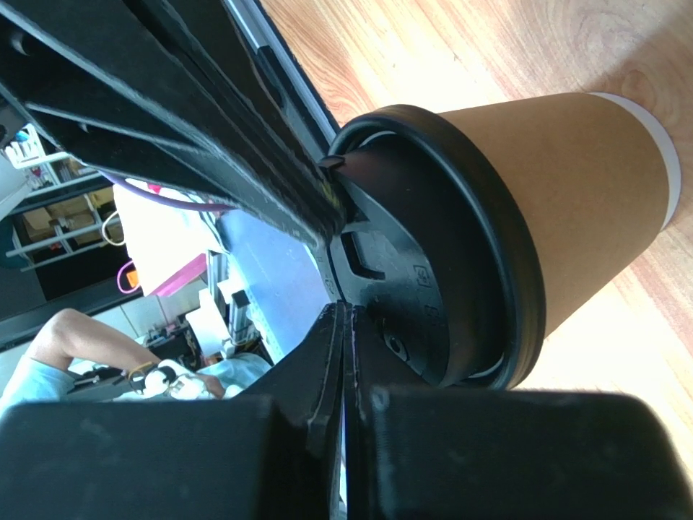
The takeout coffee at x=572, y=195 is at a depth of 0.12m.
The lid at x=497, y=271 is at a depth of 0.11m.
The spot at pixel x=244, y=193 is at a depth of 0.12m.
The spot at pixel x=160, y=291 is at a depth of 1.43m.
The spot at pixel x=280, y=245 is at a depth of 0.54m.
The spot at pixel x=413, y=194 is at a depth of 0.11m.
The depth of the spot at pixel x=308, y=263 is 0.48m.
